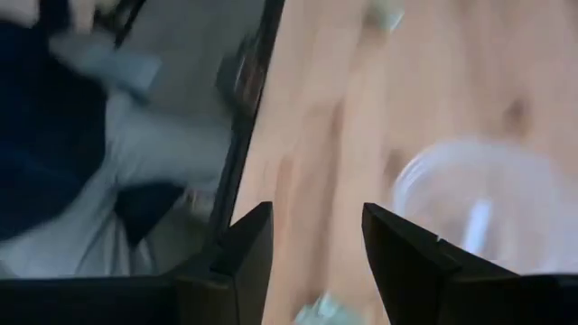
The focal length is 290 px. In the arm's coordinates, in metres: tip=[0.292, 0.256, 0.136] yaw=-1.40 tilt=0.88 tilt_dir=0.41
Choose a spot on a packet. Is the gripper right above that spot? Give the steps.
Packet: at (322, 311)
Spot straight below the gripper: (358, 269)
Error right in the picture: about -0.030 m
Error up in the picture: about -0.029 m
Picture right, in the arm's axes = (cos(yaw), sin(yaw)) = (cos(-1.40), sin(-1.40)) = (0.170, -0.985)
Picture up, in the arm's axes = (-sin(yaw), cos(yaw)) = (0.985, 0.170)
Move = error right * picture right + error up * picture up = -0.030 * (0.170, -0.985) + (-0.029) * (0.985, 0.170) = (-0.034, 0.025) m
New position = tip + move = (0.292, 0.256) + (-0.034, 0.025) = (0.258, 0.281) m
Distance to move = sqrt((-0.034)^2 + 0.025^2) = 0.042 m
Lined up (within 0.02 m)? 0.042 >= 0.02, so no
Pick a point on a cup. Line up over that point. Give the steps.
Cup: at (478, 208)
Spot straight below the gripper: (358, 269)
Error right in the picture: about 0.100 m
Error up in the picture: about 0.044 m
Picture right, in the arm's axes = (cos(yaw), sin(yaw)) = (cos(-1.40), sin(-1.40)) = (0.170, -0.985)
Picture up, in the arm's axes = (-sin(yaw), cos(yaw)) = (0.985, 0.170)
Move = error right * picture right + error up * picture up = 0.100 * (0.170, -0.985) + 0.044 * (0.985, 0.170) = (0.060, -0.091) m
New position = tip + move = (0.292, 0.256) + (0.060, -0.091) = (0.352, 0.165) m
Distance to move = sqrt(0.060^2 + (-0.091)^2) = 0.109 m
Lined up before moving (within 0.02 m)? 0.109 >= 0.02, so no
